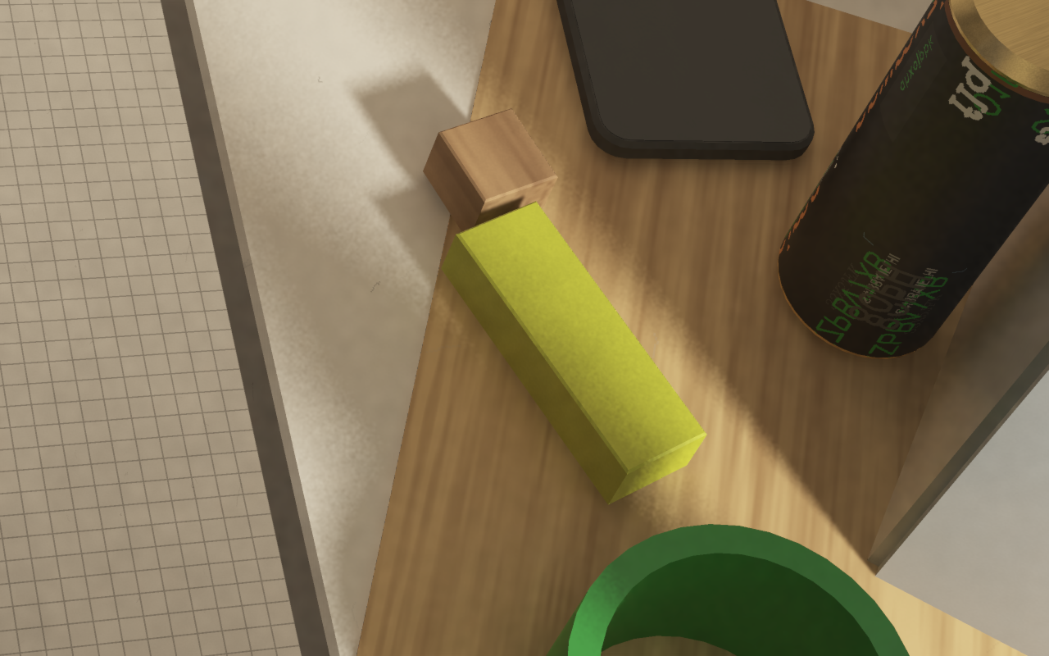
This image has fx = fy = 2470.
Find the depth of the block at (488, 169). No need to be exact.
about 0.70 m
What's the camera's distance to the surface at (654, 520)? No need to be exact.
about 0.68 m
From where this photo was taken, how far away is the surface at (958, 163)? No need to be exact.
about 0.65 m
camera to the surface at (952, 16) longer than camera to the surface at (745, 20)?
no
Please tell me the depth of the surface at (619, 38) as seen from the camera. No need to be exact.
about 0.76 m
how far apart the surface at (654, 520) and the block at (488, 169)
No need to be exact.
about 0.11 m
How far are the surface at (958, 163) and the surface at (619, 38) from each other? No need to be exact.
about 0.15 m
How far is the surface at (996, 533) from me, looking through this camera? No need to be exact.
about 0.65 m
